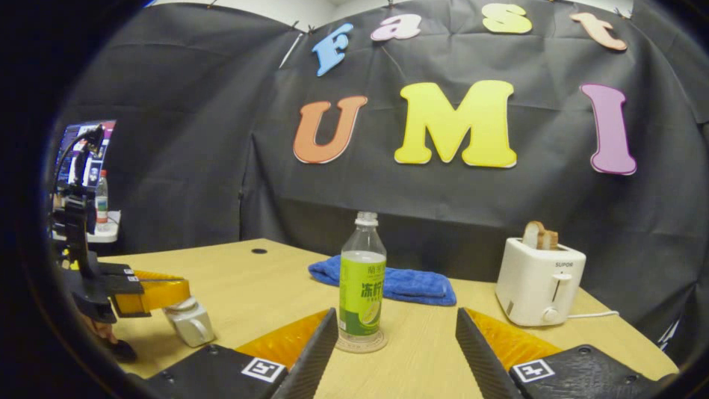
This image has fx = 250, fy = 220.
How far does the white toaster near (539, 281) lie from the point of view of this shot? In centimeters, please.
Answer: roughly 27.9 centimeters
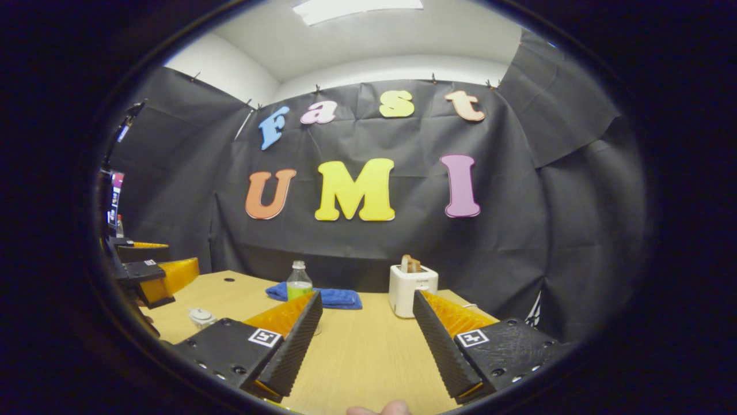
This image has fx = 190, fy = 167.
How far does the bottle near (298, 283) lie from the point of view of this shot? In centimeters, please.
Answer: roughly 36.1 centimeters
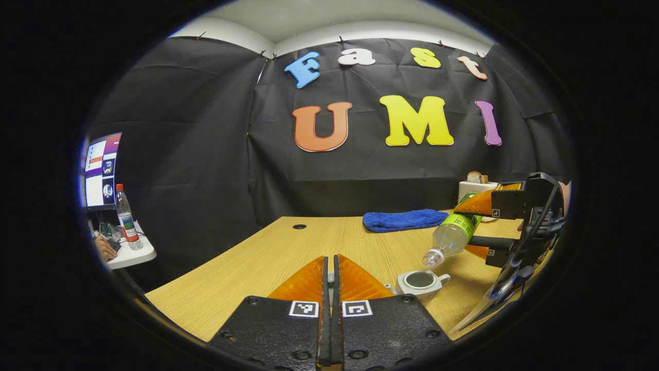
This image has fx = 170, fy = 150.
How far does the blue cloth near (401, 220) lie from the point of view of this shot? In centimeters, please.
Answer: roughly 55.0 centimeters
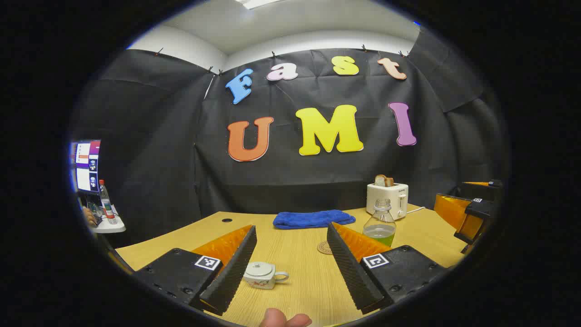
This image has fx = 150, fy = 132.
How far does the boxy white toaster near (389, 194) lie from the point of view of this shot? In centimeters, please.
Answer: roughly 42.8 centimeters
